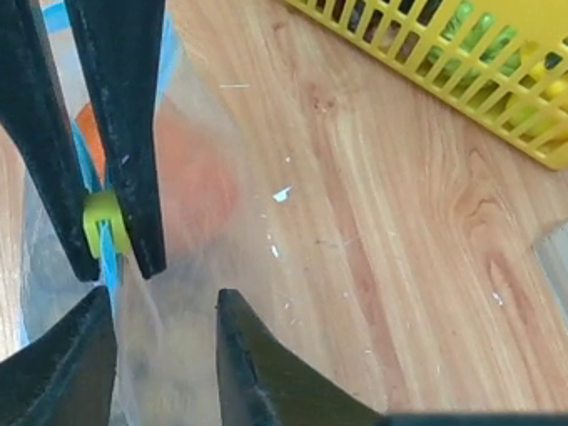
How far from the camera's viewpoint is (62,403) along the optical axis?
81mm

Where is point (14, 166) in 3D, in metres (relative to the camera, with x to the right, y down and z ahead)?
(-0.189, -0.033, 0.435)

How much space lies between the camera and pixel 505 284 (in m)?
0.461

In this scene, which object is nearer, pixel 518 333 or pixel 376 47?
pixel 518 333

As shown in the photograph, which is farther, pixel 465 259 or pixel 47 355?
pixel 465 259

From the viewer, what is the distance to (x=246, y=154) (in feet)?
1.534

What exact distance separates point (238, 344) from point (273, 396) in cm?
2.2

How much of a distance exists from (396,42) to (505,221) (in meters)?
0.147

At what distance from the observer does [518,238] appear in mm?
476

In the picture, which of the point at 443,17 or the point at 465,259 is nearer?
the point at 443,17

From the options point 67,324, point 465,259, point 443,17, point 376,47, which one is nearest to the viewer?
point 67,324

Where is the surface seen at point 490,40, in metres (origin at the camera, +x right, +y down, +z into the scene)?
(0.126, -0.106, 0.422)

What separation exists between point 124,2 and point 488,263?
1.330 feet

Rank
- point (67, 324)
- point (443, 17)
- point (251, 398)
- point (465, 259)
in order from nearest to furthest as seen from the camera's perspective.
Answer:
point (251, 398)
point (67, 324)
point (443, 17)
point (465, 259)

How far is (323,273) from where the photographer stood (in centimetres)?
44.2

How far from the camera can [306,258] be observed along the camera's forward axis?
1.459 ft

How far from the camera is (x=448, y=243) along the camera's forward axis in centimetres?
46.6

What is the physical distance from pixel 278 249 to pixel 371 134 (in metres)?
0.116

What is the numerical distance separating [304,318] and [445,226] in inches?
4.78

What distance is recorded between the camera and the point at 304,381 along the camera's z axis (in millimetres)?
92

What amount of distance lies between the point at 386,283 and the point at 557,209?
140 mm

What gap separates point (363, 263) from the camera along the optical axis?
1.476 feet

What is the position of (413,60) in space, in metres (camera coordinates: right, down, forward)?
(0.090, -0.108, 0.480)
